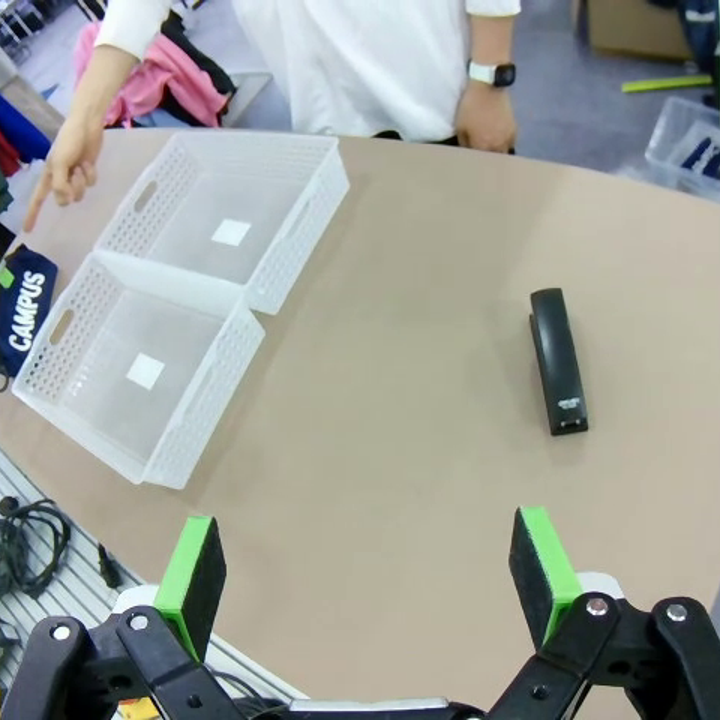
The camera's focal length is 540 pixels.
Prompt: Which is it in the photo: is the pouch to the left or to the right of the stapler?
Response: left

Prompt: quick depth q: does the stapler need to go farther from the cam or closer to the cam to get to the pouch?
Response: farther

